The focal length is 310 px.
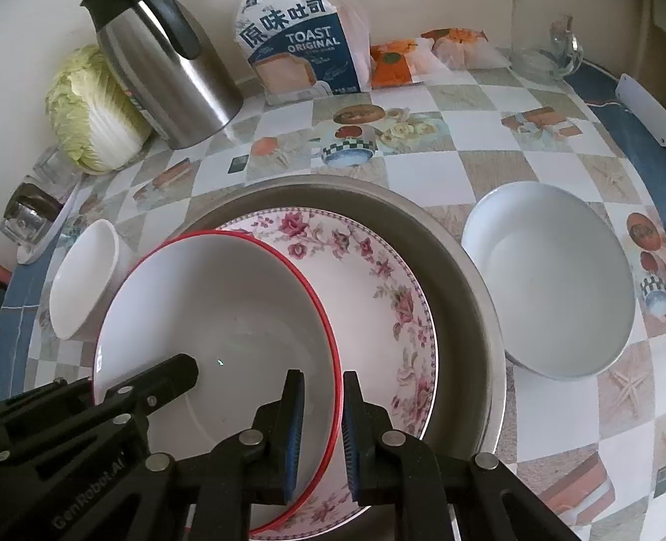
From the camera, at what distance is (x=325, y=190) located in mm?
175

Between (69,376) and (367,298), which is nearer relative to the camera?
(367,298)

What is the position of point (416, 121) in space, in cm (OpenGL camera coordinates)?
(8.3, 14.7, -26.8)

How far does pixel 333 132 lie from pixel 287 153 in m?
0.05

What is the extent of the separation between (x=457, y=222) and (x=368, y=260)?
9.5cm

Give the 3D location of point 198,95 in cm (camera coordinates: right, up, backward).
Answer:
(-15.9, 21.9, -30.2)

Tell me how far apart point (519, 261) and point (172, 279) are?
193mm

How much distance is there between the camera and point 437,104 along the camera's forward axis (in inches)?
10.85

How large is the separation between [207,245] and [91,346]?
0.837 feet

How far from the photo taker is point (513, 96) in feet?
0.87

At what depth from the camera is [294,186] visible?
18.2 centimetres

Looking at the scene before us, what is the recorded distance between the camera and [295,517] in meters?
0.10

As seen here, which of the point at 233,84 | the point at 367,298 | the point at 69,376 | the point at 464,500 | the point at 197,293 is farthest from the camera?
the point at 233,84

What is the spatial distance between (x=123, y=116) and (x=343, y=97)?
0.986 feet

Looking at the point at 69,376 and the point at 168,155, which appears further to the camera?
the point at 168,155

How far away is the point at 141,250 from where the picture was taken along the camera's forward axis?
11.00 inches

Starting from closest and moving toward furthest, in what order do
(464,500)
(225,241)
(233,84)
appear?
1. (464,500)
2. (225,241)
3. (233,84)

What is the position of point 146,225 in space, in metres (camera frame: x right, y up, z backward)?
(-0.209, 0.056, -0.296)

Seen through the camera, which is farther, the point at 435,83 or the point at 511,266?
the point at 435,83

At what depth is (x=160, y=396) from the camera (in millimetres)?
111

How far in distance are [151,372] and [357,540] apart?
0.387ft

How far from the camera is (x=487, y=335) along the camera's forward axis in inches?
4.48

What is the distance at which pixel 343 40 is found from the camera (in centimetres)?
24.5
